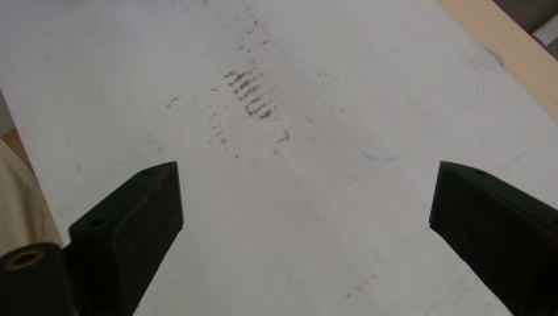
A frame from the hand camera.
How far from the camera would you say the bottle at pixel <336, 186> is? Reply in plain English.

I can't answer that: there isn't a bottle in the photo.

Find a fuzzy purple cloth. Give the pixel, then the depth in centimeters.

I can't find the fuzzy purple cloth in this picture.

